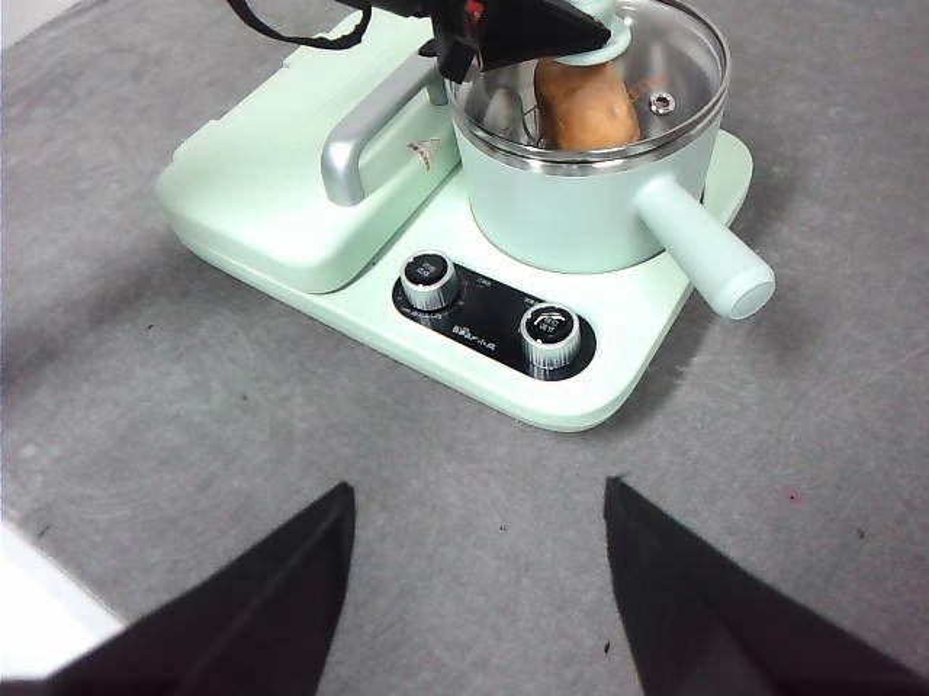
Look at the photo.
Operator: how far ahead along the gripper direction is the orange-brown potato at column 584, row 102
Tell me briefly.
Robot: About 28.3 cm.
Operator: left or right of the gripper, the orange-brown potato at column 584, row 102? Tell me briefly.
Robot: The orange-brown potato at column 584, row 102? right.
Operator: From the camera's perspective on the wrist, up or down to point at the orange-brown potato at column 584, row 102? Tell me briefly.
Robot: Up, in the image.
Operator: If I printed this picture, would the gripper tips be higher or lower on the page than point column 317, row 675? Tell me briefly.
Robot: The gripper tips are higher in the picture.
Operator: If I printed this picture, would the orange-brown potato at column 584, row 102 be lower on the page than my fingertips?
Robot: No.
